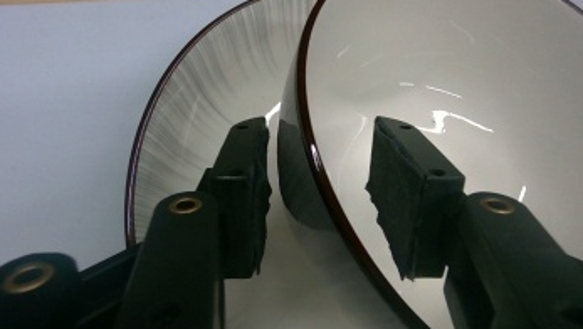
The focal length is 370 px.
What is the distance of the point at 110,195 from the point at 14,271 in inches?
2.75

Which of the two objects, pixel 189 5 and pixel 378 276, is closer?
pixel 378 276

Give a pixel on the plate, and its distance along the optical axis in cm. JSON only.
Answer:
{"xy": [209, 88], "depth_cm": 12.6}

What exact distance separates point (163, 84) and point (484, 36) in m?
0.10

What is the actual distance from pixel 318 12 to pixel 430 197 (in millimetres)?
48

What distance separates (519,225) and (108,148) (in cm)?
12.6

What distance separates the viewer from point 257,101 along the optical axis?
0.14 m

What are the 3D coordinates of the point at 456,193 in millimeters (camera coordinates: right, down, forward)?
(33, 6, 73)

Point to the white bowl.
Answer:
(477, 88)

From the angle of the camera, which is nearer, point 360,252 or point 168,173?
point 360,252

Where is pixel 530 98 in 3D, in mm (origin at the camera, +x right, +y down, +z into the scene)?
(84, -23, 126)

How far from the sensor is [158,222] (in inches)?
2.65

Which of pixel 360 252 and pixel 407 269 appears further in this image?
pixel 407 269

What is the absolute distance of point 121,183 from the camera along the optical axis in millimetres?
126

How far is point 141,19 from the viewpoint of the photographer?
0.16m

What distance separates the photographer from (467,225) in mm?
66

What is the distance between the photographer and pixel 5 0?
0.17 meters

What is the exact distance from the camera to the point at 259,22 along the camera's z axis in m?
0.14

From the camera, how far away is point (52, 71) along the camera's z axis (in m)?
0.14
